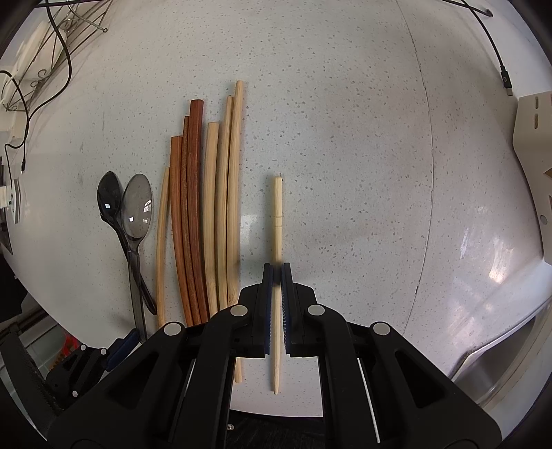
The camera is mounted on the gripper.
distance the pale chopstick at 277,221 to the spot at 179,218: 6.4 centimetres
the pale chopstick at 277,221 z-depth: 12.1 centimetres
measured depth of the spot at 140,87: 11.8 centimetres
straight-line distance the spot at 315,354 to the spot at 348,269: 6.9 centimetres
